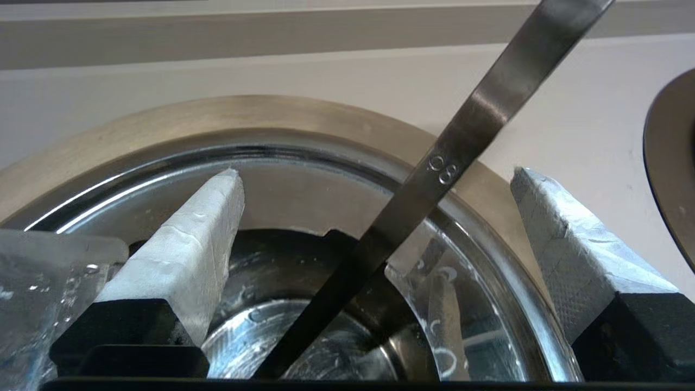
> Which is nearest the camera out of the point at (668,250) and the point at (461,39)?
The point at (668,250).
> Judging from the image, how far is the point at (342,123) from the point at (668,250), in centimetres?
17.2 cm.
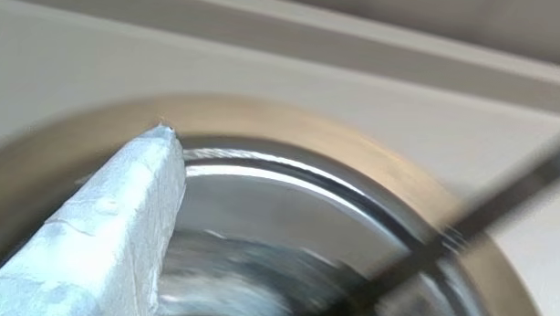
> Which is nearest the camera out of the point at (33,196) and the point at (38,27)?
The point at (33,196).
> Judging from the image, how far is the point at (38,27) from the point at (196,223), in centimetres?
14.6 cm.
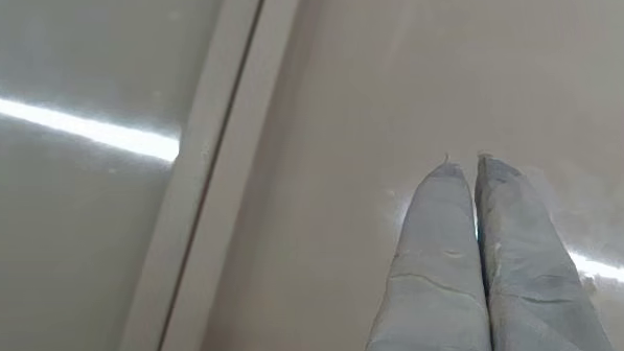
> Judging from the image, how far is the point at (286,142) from the point at (149,186), in centimetres?
6.5 cm.
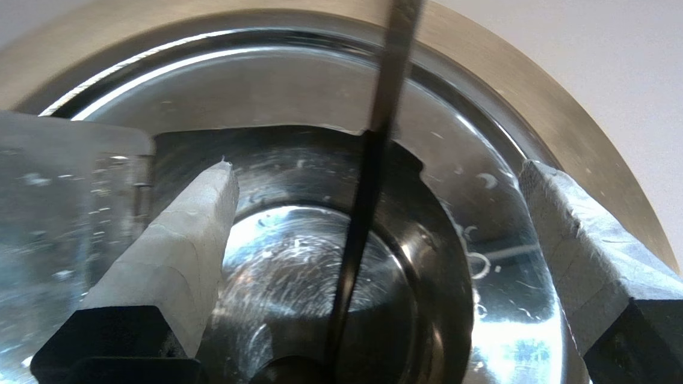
> Judging from the image, how far is the stainless lid @ (50,216) from the thin ladle rod @ (375,155), in centimetres?
11.7 cm.
